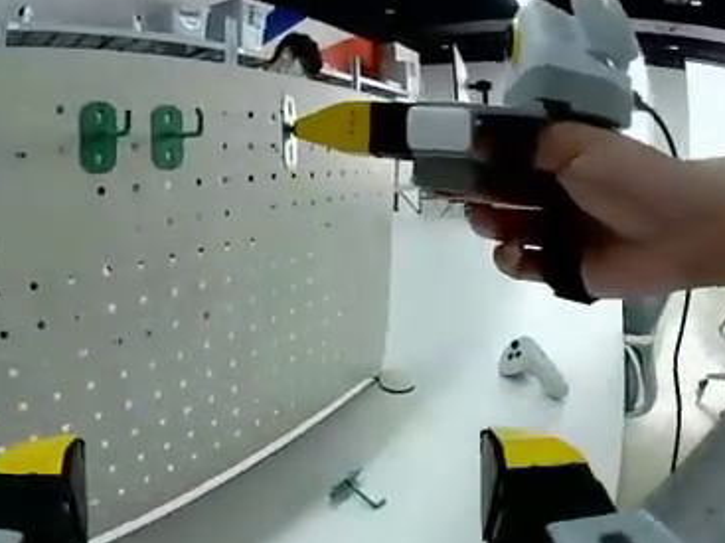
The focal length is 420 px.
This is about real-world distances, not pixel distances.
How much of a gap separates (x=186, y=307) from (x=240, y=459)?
0.600 feet

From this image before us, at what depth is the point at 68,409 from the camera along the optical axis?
0.710ft

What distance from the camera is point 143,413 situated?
0.271m

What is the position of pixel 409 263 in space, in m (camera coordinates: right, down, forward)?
(0.138, -0.022, 1.209)

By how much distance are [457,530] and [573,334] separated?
528mm

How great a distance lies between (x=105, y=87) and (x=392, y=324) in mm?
641

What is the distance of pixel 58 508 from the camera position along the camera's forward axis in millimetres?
58

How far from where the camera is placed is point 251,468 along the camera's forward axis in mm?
382

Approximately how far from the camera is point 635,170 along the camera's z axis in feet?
0.514

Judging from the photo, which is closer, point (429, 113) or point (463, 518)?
point (429, 113)

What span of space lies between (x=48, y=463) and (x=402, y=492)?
1.173 feet

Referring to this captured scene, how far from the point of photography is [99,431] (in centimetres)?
23.9

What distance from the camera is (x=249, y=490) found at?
0.350 meters

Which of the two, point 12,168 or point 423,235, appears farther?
point 423,235

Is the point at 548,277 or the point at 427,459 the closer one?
the point at 548,277

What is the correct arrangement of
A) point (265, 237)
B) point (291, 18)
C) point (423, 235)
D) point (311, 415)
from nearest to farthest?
1. point (265, 237)
2. point (311, 415)
3. point (423, 235)
4. point (291, 18)

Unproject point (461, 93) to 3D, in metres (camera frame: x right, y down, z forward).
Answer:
(0.542, -0.896, 1.989)

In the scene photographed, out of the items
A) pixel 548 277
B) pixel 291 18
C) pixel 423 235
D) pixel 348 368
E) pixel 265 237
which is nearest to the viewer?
pixel 548 277

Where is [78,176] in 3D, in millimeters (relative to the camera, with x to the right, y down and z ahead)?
(-166, -56, 201)

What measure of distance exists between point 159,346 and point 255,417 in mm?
146

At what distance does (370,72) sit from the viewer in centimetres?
424.3

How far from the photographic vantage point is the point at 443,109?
17.6 centimetres

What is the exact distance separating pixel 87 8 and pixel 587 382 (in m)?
3.110
